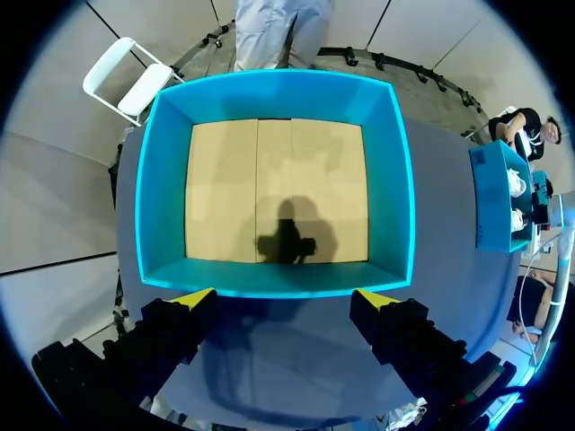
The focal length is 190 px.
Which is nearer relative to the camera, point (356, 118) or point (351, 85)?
point (351, 85)

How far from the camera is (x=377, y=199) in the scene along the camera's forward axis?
0.301 metres

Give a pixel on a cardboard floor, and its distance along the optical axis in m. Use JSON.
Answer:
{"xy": [270, 189], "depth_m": 0.339}

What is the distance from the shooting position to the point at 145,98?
2.019 feet

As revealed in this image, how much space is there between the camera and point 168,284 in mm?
203

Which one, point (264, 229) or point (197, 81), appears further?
point (264, 229)

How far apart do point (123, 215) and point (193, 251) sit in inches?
9.11

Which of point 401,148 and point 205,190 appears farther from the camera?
point 205,190

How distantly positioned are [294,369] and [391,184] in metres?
0.437

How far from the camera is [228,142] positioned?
33.8 centimetres

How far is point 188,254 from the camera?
338 mm

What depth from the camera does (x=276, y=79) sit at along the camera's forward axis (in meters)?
0.222

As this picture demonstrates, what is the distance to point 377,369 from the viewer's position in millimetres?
345

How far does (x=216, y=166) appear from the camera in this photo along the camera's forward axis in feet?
1.110

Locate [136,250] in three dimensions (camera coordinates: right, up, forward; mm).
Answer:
(-353, -73, 341)

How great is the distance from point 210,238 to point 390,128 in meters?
0.362

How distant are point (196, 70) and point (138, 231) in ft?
5.161

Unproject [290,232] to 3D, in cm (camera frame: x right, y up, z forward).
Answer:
(0.9, -2.2, 34.0)
